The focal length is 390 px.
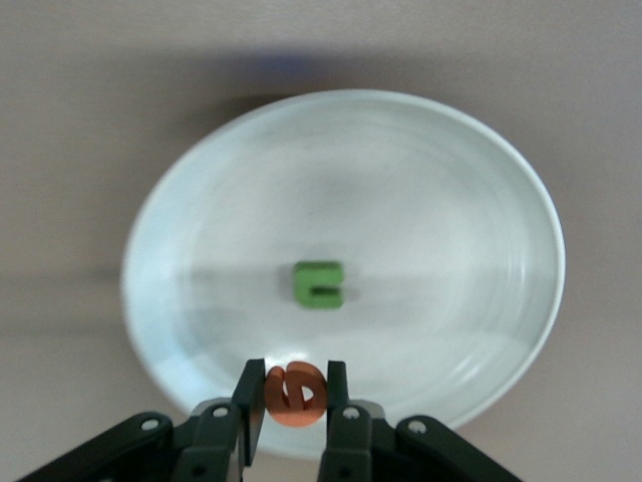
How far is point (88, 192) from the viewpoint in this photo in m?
0.174

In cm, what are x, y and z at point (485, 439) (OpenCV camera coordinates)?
(10.9, 13.2, 25.9)

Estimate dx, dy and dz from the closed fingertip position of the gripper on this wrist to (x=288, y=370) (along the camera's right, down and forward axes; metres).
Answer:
(-0.003, -0.010, -0.014)

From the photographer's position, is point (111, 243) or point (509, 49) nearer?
point (509, 49)

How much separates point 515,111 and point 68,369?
267 millimetres

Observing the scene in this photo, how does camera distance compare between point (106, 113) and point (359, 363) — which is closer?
point (106, 113)

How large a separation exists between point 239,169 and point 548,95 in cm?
13.4

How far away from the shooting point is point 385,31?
5.92 inches

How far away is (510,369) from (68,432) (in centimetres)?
26.5

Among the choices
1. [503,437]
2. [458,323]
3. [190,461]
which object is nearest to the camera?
[190,461]

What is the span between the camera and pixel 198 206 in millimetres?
165

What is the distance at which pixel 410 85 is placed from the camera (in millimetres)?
160

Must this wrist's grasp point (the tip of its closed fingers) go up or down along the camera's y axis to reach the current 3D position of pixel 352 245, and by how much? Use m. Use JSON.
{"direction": "up", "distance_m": 0.058}

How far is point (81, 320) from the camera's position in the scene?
8.06 inches

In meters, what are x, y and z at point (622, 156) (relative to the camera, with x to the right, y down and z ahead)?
(0.137, -0.040, 0.177)

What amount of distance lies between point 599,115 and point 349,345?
16.0 centimetres

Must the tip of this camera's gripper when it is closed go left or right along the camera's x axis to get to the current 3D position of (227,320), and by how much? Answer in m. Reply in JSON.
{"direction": "left", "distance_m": 0.038}

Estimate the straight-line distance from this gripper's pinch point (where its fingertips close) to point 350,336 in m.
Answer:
0.052

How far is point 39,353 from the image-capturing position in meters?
0.213

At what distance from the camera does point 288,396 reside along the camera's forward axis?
0.484ft

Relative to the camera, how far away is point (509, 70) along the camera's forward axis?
0.159 metres

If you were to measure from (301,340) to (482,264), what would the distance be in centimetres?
10.1

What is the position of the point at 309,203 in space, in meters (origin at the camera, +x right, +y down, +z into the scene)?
(-0.006, -0.018, 0.174)

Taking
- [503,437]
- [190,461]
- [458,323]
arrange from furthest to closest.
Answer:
[503,437] → [458,323] → [190,461]

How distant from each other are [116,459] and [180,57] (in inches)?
5.45

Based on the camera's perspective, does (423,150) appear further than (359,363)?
No

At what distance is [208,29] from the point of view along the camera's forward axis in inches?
5.80
